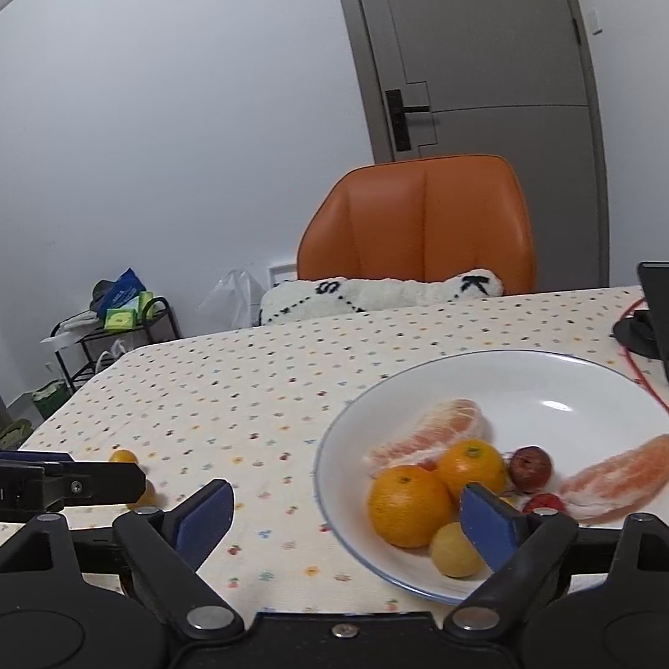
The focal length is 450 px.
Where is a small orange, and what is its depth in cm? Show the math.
Location: (410, 503)
Endpoints: (378, 533), (438, 477)
Span in the image = sqrt((438 - 378)^2 + (533 - 477)^2) = 82 px
True span ≈ 4.0 cm
Depth = focal length * true span / span in the image = 450 * 4.0 / 82 = 22.0 cm
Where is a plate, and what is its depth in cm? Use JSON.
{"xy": [565, 404], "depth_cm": 27.5}
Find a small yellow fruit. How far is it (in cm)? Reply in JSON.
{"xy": [454, 555], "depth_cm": 18.8}
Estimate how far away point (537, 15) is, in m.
1.129
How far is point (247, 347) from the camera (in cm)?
51.7
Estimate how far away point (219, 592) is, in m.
0.221
